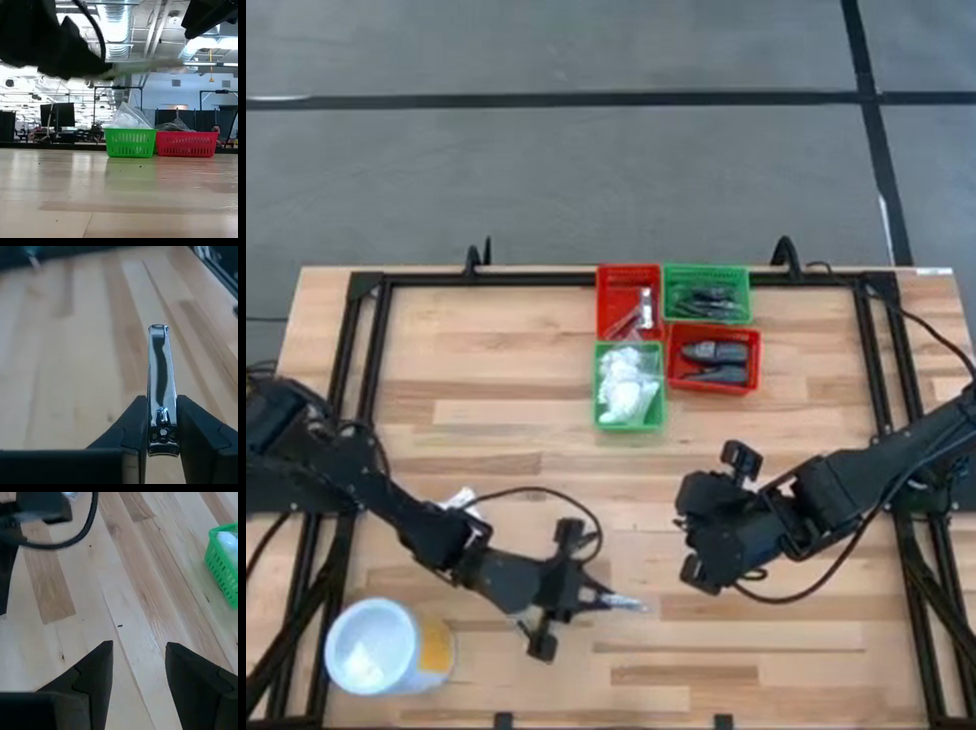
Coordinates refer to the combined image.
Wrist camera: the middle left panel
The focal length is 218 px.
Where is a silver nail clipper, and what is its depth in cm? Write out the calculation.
Pixel: (158, 376)
Edges: (147, 391), (175, 390)
Span in pixels = sqrt((175 - 147)^2 + (391 - 390)^2) = 28 px
Physical span: about 1.4 cm
Depth = focal length * physical span / span in pixels = 218 * 1.4 / 28 = 10.9 cm
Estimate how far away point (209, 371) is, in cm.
22.7
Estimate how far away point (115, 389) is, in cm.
22.2
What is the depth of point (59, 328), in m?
0.295
